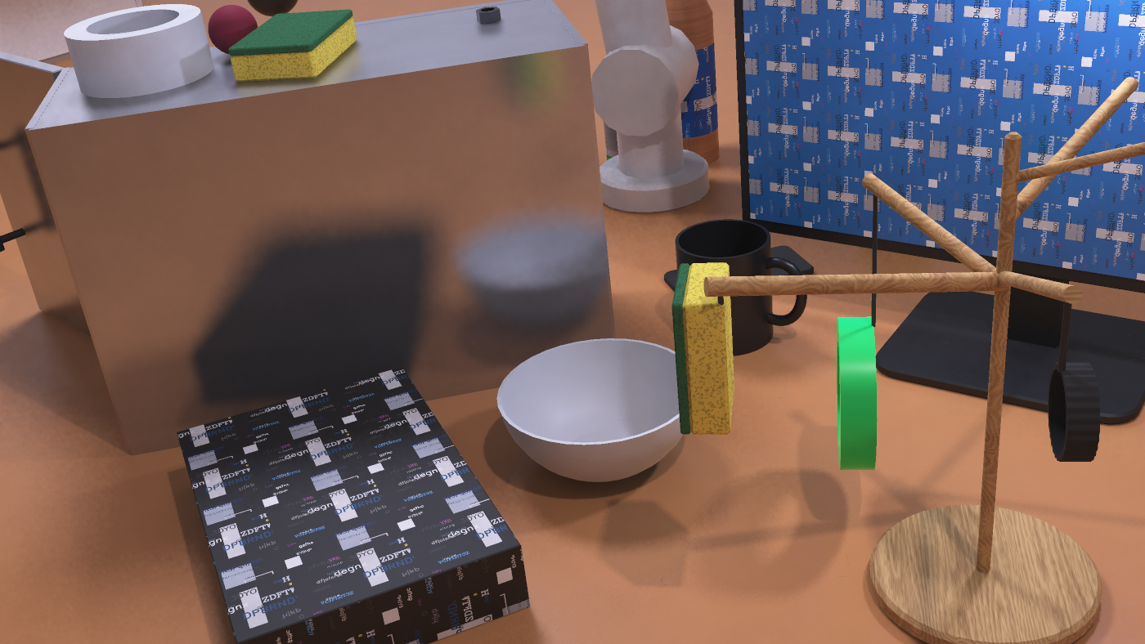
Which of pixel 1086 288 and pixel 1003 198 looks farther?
pixel 1086 288

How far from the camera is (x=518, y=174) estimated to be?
1053 mm

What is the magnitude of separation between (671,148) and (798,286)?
76.7cm

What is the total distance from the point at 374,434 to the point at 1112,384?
606 mm

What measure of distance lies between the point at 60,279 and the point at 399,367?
0.44 m

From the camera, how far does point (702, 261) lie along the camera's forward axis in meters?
1.11

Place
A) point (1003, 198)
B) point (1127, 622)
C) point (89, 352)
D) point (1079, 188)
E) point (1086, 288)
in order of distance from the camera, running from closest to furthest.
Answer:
point (1003, 198) → point (1127, 622) → point (1079, 188) → point (1086, 288) → point (89, 352)

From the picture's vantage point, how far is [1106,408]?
99.8cm

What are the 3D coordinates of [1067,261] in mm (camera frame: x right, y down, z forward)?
(412, -51, 1035)

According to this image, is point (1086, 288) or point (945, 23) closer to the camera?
point (945, 23)

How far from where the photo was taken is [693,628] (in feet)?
2.74

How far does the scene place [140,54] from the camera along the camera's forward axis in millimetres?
1001

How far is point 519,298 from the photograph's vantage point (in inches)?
43.53

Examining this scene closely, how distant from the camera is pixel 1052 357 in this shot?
3.523ft

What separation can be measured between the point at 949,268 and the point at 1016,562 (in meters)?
0.48

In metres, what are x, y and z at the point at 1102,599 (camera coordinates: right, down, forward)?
(0.350, 0.183, 0.821)

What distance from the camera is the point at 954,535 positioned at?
87.2 centimetres

